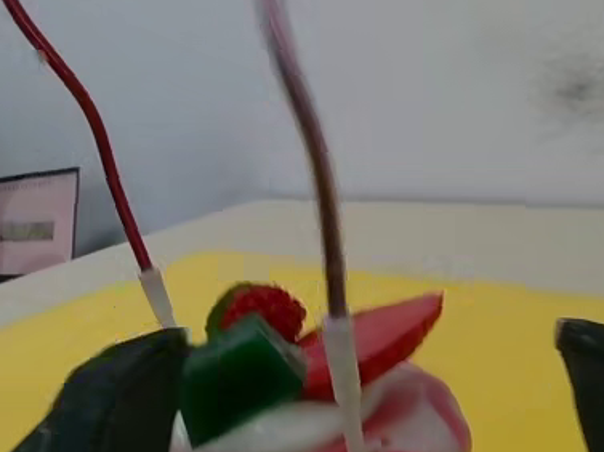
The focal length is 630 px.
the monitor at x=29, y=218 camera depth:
1180 millimetres
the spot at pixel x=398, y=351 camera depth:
117 millimetres
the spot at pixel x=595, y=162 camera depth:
583 millimetres
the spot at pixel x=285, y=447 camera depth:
107 millimetres
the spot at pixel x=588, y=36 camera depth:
565 millimetres
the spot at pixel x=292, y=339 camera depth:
135 millimetres
